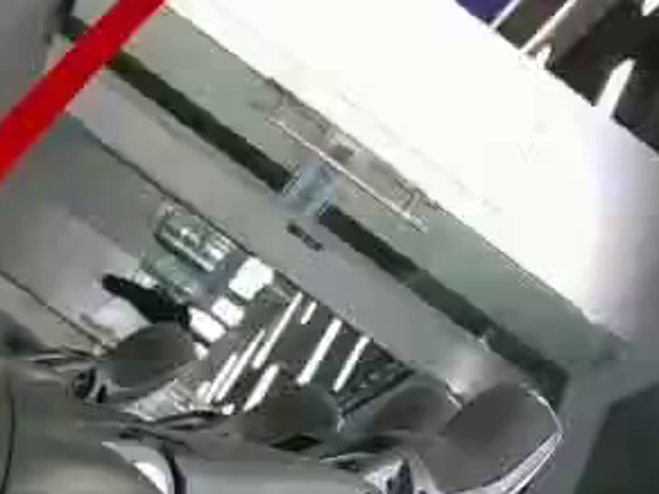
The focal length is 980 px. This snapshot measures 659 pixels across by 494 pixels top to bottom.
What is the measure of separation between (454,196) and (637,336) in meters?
0.857

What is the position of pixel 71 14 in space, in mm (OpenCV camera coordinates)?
(-1022, -920, 3791)

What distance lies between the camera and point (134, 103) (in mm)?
3957

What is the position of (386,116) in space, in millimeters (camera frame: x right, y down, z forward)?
(204, -477, 3532)

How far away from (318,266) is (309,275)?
6.5 cm

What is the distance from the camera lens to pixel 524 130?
3.699 meters

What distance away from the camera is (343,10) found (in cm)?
359.4

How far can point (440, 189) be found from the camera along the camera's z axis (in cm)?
352.8

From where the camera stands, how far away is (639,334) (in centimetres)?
364.6

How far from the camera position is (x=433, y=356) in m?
4.206

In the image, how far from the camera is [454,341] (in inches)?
162.43

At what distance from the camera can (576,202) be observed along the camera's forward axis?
3691mm

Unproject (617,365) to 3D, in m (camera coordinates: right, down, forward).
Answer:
(1.091, 0.444, 3.786)

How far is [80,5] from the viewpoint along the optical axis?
3.725 meters
